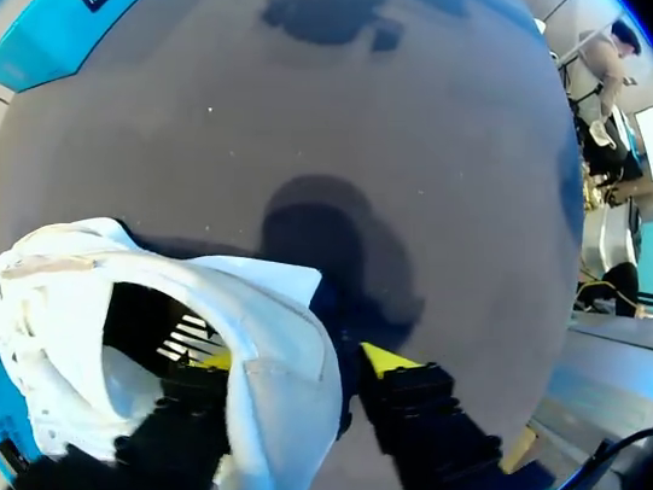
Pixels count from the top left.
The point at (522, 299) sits 170 millimeters from the camera.
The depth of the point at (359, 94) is 164 millimeters.
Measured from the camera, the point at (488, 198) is 170 millimeters away.
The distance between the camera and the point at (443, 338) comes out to 161 millimeters.
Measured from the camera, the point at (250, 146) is 155 millimeters away.
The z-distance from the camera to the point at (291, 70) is 161 millimeters.
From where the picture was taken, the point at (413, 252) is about 162 millimeters away.
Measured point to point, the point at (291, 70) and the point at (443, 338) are 228 millimeters apart.
